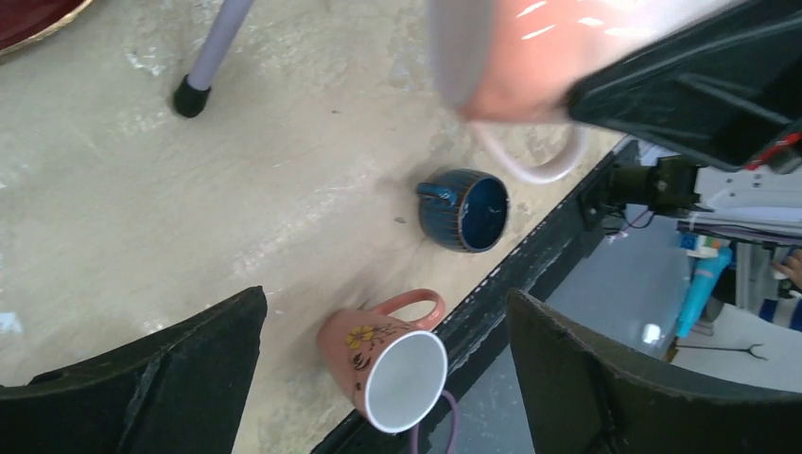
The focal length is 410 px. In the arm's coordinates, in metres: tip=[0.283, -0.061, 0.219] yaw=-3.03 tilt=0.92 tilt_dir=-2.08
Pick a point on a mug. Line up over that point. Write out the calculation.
Mug: pixel (515, 57)
Spot straight below the gripper: (229, 231)
Offset right in the picture ≈ 0.027 m
Offset up in the picture ≈ 0.082 m
Picture right, in the arm's axes = (cos(yaw), sin(yaw)) = (cos(-3.03), sin(-3.03)) = (-0.994, -0.111)
Picture up, in the arm's axes = (-sin(yaw), cos(yaw)) = (0.111, -0.994)
Move = offset right * picture right + offset up * picture up = 0.027 * (-0.994, -0.111) + 0.082 * (0.111, -0.994) = (-0.018, -0.085) m
New position = tip + move = (0.283, -0.061) + (-0.018, -0.085) = (0.265, -0.146) m
Distance to move = sqrt((-0.018)^2 + (-0.085)^2) = 0.087 m
Lined up before moving (within 0.02 m)? 0.087 >= 0.02, so no
